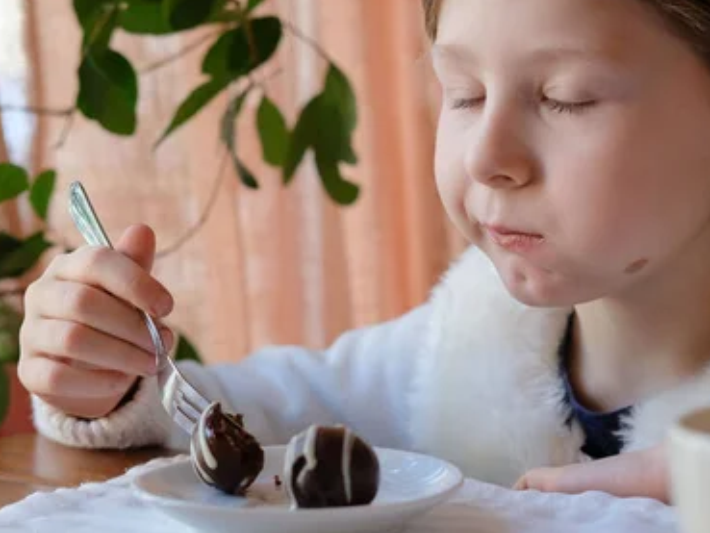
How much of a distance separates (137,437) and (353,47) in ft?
4.10

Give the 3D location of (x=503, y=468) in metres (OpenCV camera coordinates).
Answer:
(0.12, 0.16, 1.11)

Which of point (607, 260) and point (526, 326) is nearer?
point (607, 260)

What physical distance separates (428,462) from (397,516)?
0.12m

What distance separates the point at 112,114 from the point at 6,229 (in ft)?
1.00

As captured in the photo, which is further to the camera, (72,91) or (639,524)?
(72,91)

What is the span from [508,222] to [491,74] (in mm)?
99

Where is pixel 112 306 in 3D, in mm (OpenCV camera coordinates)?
(-163, 27, 944)

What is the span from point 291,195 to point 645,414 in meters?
1.19

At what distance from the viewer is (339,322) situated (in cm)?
218

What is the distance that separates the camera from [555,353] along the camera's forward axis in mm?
1144

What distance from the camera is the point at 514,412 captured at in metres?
1.12

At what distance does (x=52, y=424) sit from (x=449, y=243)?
1.33 meters

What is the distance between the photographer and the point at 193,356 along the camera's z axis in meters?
1.54

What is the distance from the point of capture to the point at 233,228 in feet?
6.49

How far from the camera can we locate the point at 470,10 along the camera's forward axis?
917 mm

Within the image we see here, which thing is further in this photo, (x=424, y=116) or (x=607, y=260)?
(x=424, y=116)

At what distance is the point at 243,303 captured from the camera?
2012 millimetres

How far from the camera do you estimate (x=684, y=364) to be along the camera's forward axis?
1.08 meters

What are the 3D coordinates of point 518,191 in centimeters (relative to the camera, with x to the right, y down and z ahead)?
(11, -5, 90)

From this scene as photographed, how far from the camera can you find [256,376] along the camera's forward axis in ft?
3.81

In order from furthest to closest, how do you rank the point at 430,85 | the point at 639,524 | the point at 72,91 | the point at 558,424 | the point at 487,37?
the point at 430,85, the point at 72,91, the point at 558,424, the point at 487,37, the point at 639,524

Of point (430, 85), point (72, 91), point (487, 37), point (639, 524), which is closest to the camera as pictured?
point (639, 524)
